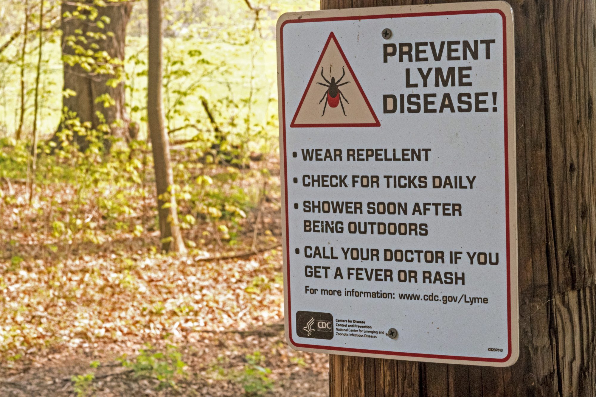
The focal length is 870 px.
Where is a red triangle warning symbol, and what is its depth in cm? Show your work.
Location: (333, 93)
Endpoints: (329, 34), (338, 126)
Apparent size = sqrt((338 - 329)^2 + (126 - 34)^2) = 92 px
Actual size ≈ 12.2 cm
Depth = focal length * actual size / apparent size = 870 * 12.2 / 92 = 115.4 cm
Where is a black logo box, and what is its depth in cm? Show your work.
Location: (314, 325)
Endpoints: (296, 322), (332, 328)
Apparent size = sqrt((332 - 296)^2 + (328 - 322)^2) = 36 px
Actual size ≈ 5.0 cm
Depth = focal length * actual size / apparent size = 870 * 5.0 / 36 = 120.8 cm
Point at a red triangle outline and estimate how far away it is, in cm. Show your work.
Location: (355, 80)
Endpoints: (329, 34), (341, 126)
Apparent size = sqrt((341 - 329)^2 + (126 - 34)^2) = 93 px
Actual size ≈ 12.2 cm
Depth = focal length * actual size / apparent size = 870 * 12.2 / 93 = 114.1 cm
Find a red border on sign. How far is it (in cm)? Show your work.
Location: (506, 185)
Endpoints: (394, 15), (413, 356)
Apparent size = sqrt((413 - 394)^2 + (356 - 15)^2) = 342 px
Actual size ≈ 43.6 cm
Depth = focal length * actual size / apparent size = 870 * 43.6 / 342 = 110.9 cm
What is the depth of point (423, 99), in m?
1.111
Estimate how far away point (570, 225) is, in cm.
109.0
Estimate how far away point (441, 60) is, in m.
1.101
